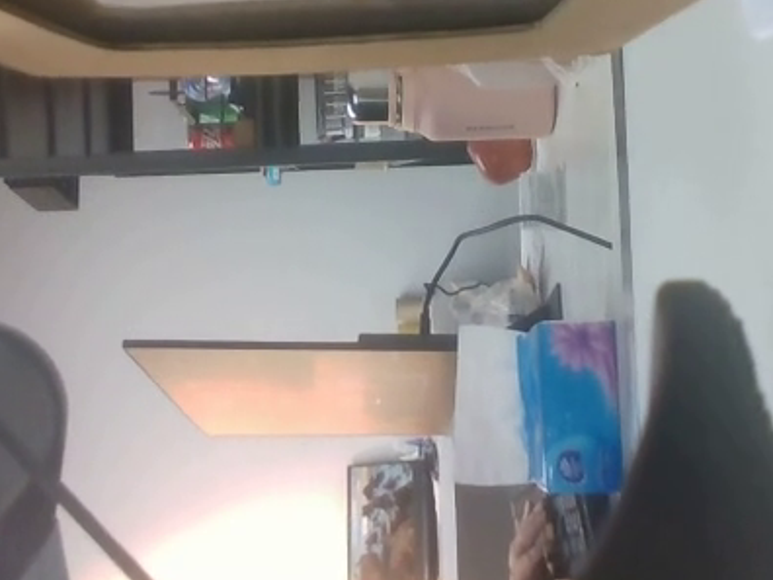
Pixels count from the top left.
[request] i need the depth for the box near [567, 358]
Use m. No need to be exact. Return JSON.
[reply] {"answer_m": 0.94}
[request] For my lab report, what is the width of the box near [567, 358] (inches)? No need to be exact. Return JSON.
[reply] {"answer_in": 3}
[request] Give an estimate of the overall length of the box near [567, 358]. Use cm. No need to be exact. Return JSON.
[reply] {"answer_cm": 13}
